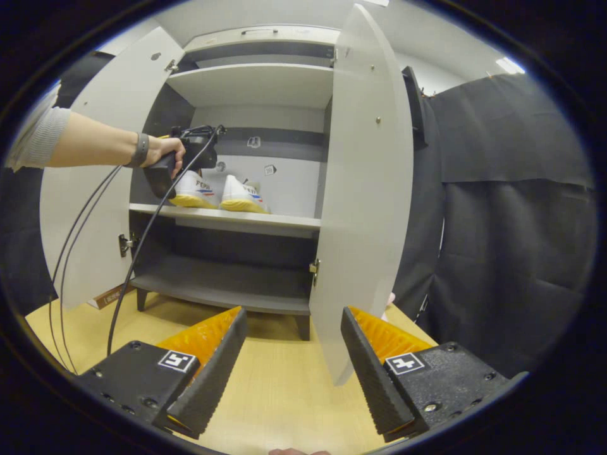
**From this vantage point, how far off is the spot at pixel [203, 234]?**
0.601 meters

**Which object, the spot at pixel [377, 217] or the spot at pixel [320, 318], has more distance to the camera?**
the spot at pixel [320, 318]

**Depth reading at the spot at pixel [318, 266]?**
0.351 meters

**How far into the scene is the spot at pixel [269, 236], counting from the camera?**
0.614 meters

